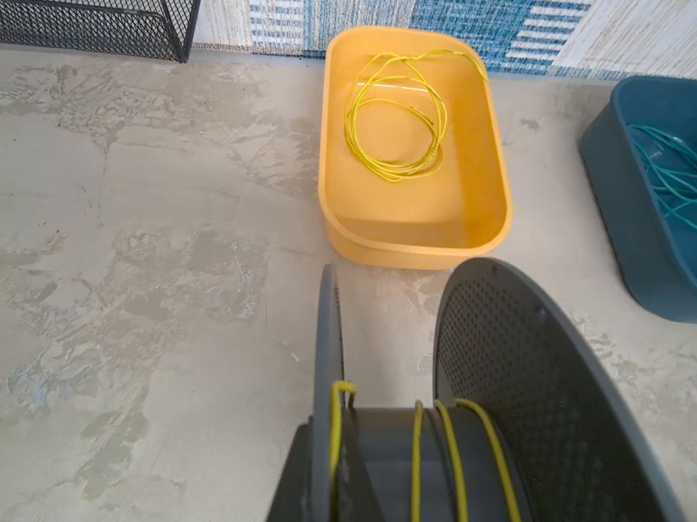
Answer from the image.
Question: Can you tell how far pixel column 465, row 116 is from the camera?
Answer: 377 millimetres.

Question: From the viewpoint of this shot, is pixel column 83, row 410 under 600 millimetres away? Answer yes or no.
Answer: Yes.

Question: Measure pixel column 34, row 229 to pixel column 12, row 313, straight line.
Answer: 75 millimetres.

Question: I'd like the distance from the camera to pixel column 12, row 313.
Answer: 275 millimetres.

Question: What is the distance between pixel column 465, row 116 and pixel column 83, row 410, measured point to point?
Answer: 434 millimetres.

